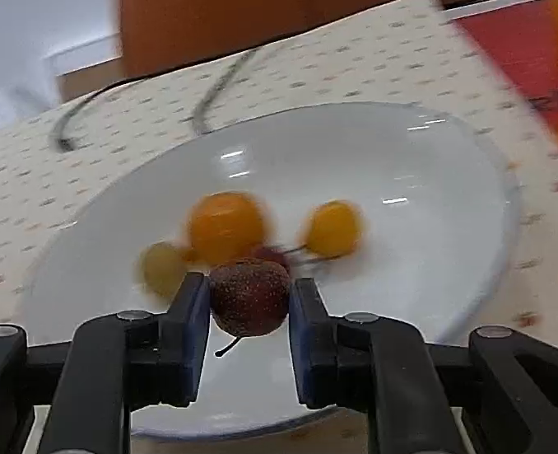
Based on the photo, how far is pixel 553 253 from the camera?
23.4 cm

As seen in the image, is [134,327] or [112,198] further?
[112,198]

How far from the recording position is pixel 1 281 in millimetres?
335

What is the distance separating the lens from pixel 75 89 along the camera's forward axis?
5.713 feet

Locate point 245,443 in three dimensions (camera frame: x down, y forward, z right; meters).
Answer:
(0.077, 0.208, -0.011)

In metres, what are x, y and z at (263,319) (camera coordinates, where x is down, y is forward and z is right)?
(0.020, 0.130, -0.003)

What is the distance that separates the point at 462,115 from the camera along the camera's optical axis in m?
0.348

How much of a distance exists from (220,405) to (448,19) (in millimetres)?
393

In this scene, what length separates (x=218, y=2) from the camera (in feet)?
2.129

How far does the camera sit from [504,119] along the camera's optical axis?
1.066 ft

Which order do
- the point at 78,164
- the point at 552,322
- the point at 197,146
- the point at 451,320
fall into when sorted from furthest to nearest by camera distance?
the point at 78,164 → the point at 197,146 → the point at 552,322 → the point at 451,320

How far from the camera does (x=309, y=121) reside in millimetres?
320

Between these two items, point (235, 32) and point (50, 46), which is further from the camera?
point (50, 46)

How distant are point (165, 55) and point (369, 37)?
0.228 meters

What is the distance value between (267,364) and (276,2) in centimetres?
55.3

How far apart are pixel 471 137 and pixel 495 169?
0.028 metres

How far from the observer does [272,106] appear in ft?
1.413

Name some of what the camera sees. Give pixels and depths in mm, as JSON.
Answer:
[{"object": "small dark red fruit", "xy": [249, 297], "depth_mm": 129}, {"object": "white plate", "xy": [443, 167], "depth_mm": 263}]
